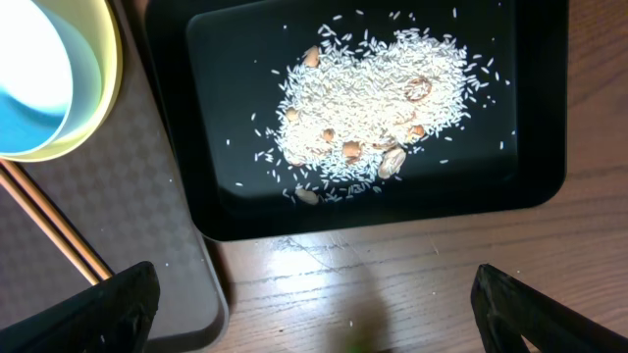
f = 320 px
Are the gripper fingertips closer than 47 cm to the black tray at column 210, row 37? Answer yes or no.
Yes

